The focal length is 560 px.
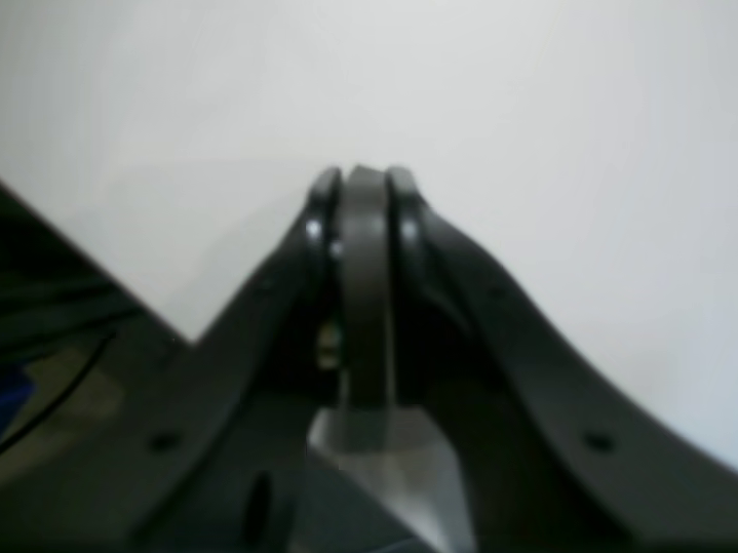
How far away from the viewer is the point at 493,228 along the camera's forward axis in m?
0.119

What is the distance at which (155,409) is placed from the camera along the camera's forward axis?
0.064 m

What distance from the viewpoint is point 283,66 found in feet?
0.375

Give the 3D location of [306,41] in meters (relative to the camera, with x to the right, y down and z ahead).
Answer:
(-0.013, -0.048, 0.113)

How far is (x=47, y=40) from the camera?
4.55 inches

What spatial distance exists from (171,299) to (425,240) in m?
0.064

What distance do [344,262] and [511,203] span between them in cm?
4.4

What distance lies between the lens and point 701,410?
0.120 metres

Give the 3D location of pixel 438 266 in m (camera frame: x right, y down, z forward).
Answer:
(0.011, -0.002, 0.087)

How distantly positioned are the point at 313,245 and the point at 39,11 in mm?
81

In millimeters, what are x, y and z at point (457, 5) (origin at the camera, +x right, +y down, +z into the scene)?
(18, -55, 111)

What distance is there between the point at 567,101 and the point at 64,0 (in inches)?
4.17

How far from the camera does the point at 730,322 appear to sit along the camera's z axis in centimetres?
11.8

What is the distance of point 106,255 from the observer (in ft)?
0.410

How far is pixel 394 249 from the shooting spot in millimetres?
94

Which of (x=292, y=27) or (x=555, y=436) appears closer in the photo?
(x=555, y=436)

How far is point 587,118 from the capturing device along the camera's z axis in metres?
0.113

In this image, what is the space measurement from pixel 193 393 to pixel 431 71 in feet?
0.265

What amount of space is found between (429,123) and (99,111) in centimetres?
7.0

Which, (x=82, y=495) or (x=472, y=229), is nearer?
(x=82, y=495)
